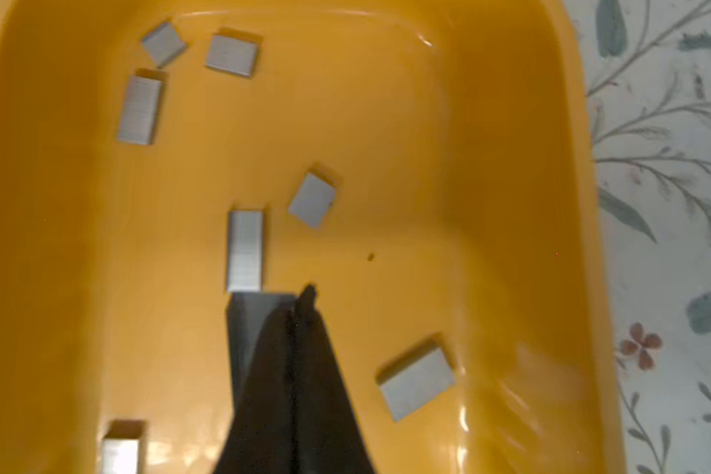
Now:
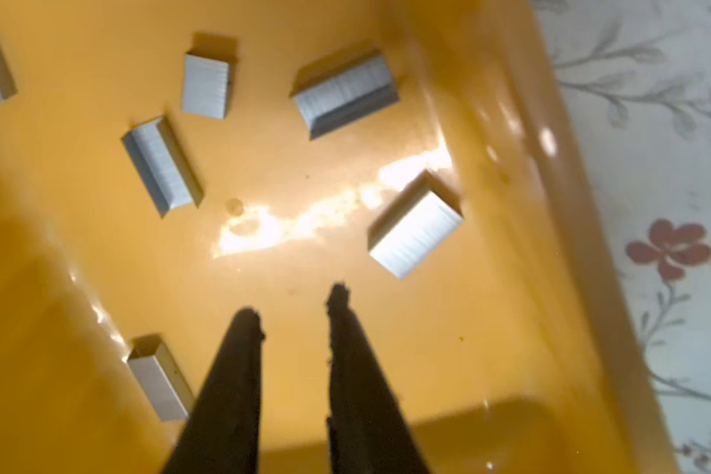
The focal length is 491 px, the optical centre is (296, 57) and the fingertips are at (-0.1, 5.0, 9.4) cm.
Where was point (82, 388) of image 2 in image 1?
[56, 451]
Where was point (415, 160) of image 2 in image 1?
[434, 319]
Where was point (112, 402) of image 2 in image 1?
out of view
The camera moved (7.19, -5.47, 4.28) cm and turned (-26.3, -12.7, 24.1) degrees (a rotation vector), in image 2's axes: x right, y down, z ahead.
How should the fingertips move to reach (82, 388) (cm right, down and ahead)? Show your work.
Match in image 1: (56, 451)
Lens distortion: small
Corrected for the turn = (56, 451) rotated by (26.3, 12.7, -24.1) degrees = (307, 186)
Parallax in x = 307 - 82 = 225 px
Pixels from centre = 307 - 296 = 11 px
Depth = (focal length × move right - pixels from centre × move ahead) / parallax = (491 × 7.19 - 11 × 4.28) / 225 = (3530.29 - 47.08) / 225 = 3483.21 / 225 = 15.5 cm
Right of the camera ≈ -6.7 cm
Down from the camera ≈ 9.8 cm
From the fingertips = (right, down, depth) - fingertips = (-6.7, 9.8, 15.5) - (-0.1, 5.0, 9.4) = (-6.6, 4.8, 6.1) cm
Between the fingers? no
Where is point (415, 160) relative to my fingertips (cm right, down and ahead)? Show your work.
Match in image 1: (434, 319)
Lens distortion: small
Corrected for the turn = (434, 319) rotated by (26.3, 12.7, -24.1) degrees = (591, -9)
Parallax in x = 591 - 415 = 176 px
Pixels from centre = 591 - 296 = 295 px
Depth = (focal length × move right - pixels from centre × move ahead) / parallax = (491 × 7.19 - 295 × 4.28) / 176 = (3530.29 - 1262.6) / 176 = 2267.69 / 176 = 12.9 cm
Right of the camera ≈ 3.1 cm
Down from the camera ≈ 2.5 cm
From the fingertips = (right, down, depth) - fingertips = (3.1, 2.5, 12.9) - (-0.1, 5.0, 9.4) = (3.2, -2.5, 3.5) cm
Between the fingers? no
